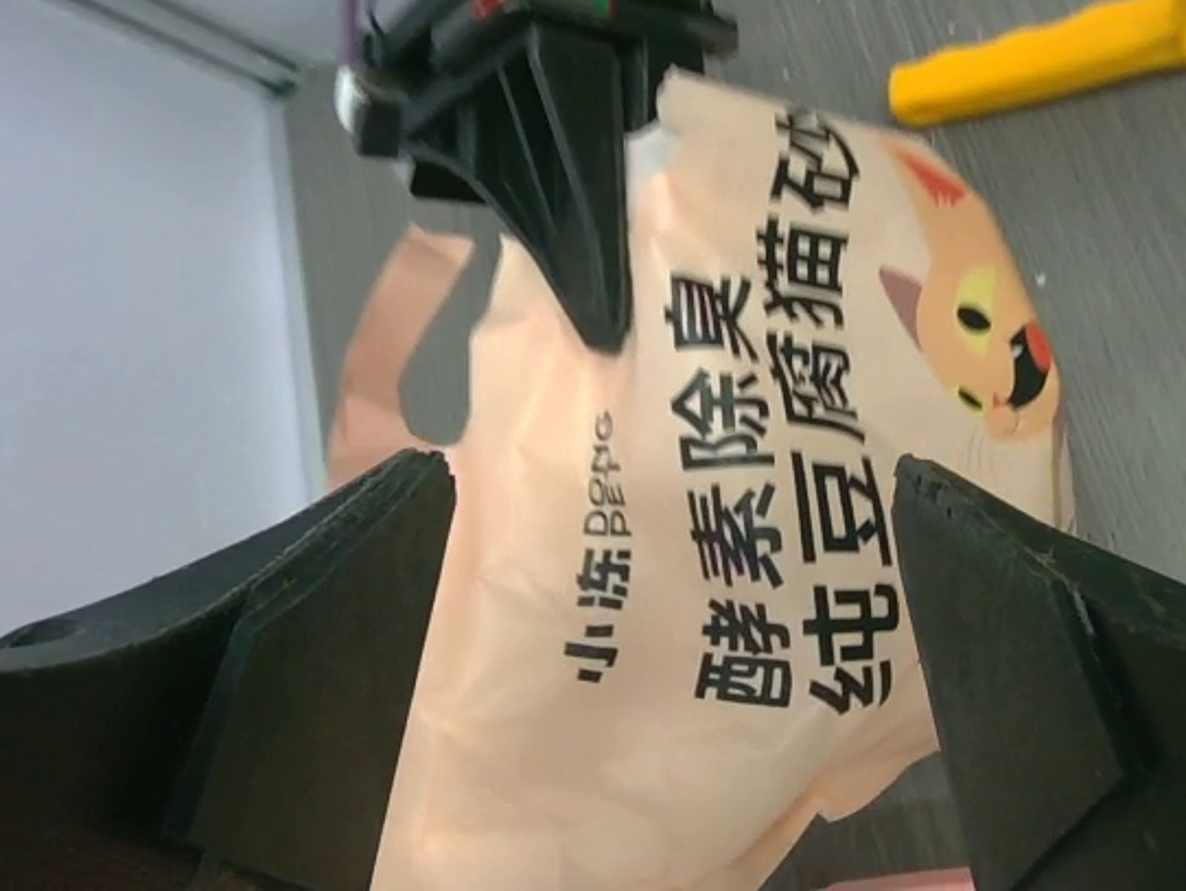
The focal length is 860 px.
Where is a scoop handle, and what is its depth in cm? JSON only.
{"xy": [1117, 38], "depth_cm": 31.6}
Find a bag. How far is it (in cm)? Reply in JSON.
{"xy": [670, 673], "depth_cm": 19.0}
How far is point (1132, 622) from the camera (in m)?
0.08
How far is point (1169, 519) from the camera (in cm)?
31.7
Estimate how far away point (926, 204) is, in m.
0.24
